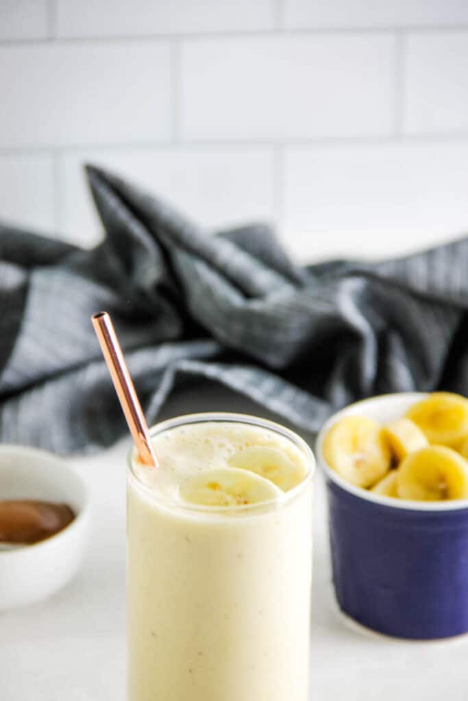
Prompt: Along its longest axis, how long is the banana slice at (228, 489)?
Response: Roughly 3.5cm

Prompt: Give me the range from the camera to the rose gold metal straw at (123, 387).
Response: Roughly 50.0cm

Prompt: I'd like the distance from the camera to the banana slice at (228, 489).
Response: Roughly 48.8cm

